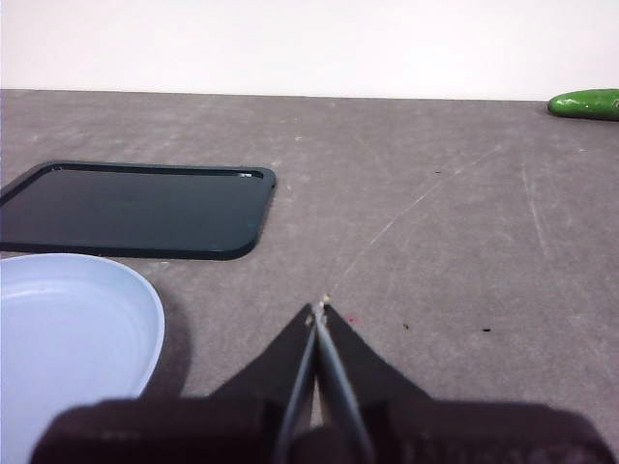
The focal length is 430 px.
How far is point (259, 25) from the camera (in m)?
0.698
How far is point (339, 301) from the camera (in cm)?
31.9
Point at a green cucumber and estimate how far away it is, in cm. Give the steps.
Pixel: (598, 103)
Edge pixels: (583, 91), (583, 117)
Apparent size = 117 − 91 = 26 px
Actual size ≈ 3.7 cm
Depth = focal length × actual size ÷ apparent size = 430 × 3.7 ÷ 26 = 61.2 cm
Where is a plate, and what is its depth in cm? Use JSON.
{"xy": [82, 319], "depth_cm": 30.2}
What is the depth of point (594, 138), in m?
0.581
